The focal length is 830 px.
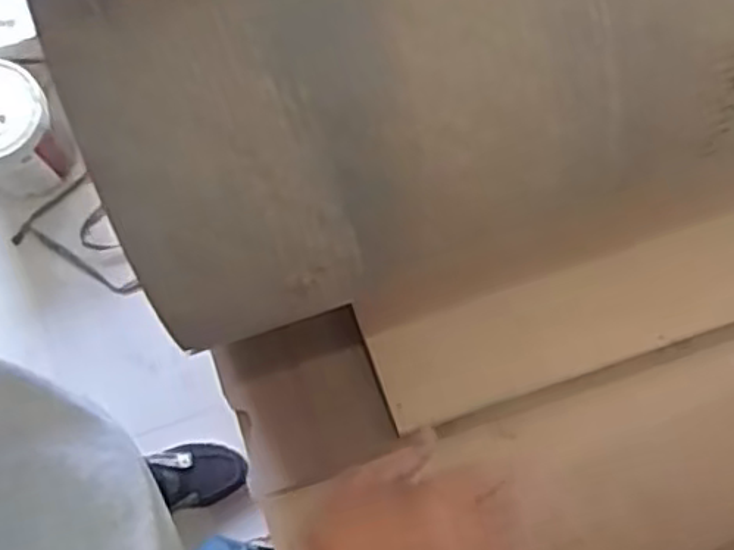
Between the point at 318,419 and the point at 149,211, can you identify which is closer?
the point at 149,211

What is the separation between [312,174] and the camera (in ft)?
1.32

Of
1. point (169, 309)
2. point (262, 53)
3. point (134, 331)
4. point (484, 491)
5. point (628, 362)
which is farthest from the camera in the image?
point (134, 331)

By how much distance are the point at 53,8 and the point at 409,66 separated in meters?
0.16

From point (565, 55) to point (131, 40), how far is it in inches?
8.09

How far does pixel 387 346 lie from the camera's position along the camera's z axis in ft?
2.10

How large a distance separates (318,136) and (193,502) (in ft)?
3.55

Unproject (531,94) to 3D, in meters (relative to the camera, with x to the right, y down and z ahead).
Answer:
(0.081, -0.089, 0.414)

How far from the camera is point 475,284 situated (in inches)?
25.78

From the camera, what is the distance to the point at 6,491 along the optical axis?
33.7 cm

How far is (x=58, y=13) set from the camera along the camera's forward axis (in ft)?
1.20

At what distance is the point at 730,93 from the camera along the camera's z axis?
0.45 m

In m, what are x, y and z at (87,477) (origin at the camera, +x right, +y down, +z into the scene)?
(-0.135, 0.097, 0.398)

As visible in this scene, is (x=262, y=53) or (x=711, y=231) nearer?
(x=262, y=53)

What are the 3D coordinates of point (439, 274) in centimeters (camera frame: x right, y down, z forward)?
(5.6, -0.1, 64.7)

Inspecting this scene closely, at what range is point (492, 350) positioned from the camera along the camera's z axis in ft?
2.11

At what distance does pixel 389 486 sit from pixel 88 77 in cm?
28.9

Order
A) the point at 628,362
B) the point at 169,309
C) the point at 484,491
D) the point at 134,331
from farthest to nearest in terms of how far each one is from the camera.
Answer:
the point at 134,331 > the point at 628,362 > the point at 484,491 > the point at 169,309

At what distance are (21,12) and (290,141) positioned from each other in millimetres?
1209

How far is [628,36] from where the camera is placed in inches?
16.23

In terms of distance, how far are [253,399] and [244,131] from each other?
1.102 ft

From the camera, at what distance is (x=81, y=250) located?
148.0 cm

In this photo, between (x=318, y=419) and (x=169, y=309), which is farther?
(x=318, y=419)
